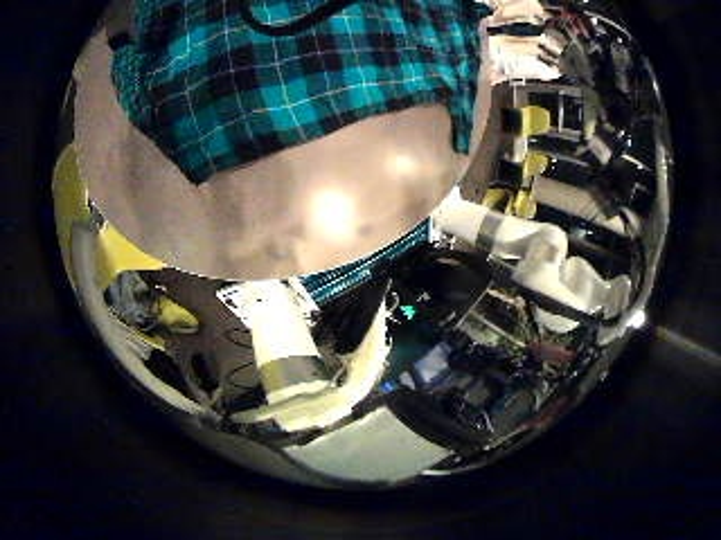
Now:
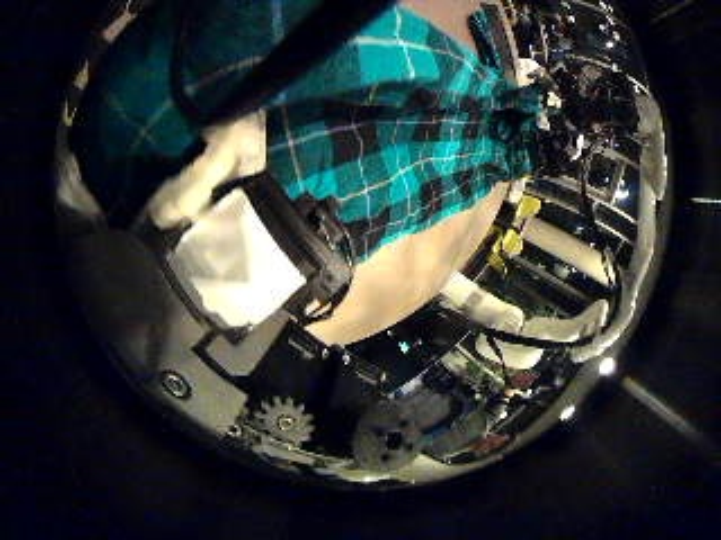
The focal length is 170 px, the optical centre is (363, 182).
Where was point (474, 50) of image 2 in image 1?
out of view
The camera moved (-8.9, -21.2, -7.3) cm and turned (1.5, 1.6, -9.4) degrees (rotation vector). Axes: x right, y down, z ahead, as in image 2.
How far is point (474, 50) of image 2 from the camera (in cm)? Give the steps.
Match in image 1: out of view, so can't triangulate
Estimated depth ~ 18.7 cm
